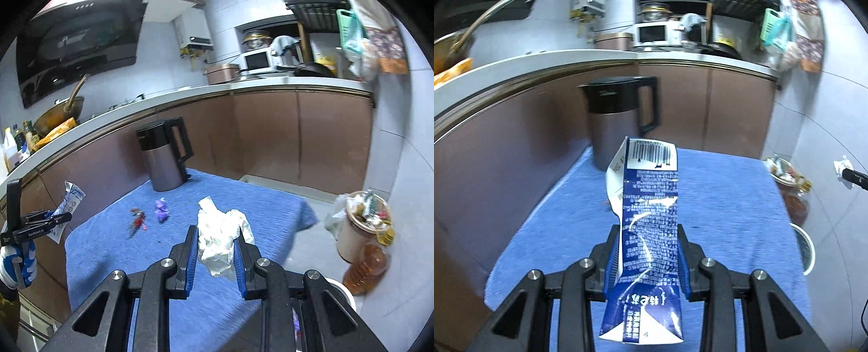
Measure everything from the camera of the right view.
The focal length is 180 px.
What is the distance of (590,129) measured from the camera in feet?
1.450

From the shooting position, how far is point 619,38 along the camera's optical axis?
41.75 inches

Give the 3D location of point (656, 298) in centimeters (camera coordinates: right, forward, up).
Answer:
(0.3, 7.5, -6.2)

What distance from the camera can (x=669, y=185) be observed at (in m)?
0.115

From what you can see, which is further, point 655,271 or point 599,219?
point 599,219

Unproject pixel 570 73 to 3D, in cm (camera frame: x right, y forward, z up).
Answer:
(-23.4, 42.2, 30.6)

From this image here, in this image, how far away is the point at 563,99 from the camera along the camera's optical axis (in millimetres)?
424

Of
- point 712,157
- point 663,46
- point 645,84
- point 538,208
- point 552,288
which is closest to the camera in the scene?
point 552,288

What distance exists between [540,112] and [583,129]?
212mm

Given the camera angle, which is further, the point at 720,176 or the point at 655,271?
the point at 720,176

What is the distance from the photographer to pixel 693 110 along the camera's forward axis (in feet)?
3.529

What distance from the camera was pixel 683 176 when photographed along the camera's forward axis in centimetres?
46.0

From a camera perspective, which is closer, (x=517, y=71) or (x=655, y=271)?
(x=655, y=271)

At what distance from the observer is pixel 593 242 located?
0.300 meters

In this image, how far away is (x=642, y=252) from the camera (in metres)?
0.094

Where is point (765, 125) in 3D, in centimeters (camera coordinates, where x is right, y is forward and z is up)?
(78.1, 99.9, 35.6)

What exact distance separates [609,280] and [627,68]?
100.5cm

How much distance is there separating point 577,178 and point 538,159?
12.4 cm

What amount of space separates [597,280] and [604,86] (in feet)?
1.283

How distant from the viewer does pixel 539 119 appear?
0.350 m

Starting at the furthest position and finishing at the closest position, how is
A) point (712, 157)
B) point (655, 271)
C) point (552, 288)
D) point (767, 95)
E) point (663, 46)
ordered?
point (663, 46), point (767, 95), point (712, 157), point (655, 271), point (552, 288)

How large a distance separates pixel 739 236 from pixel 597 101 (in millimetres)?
424

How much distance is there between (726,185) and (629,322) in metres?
0.420
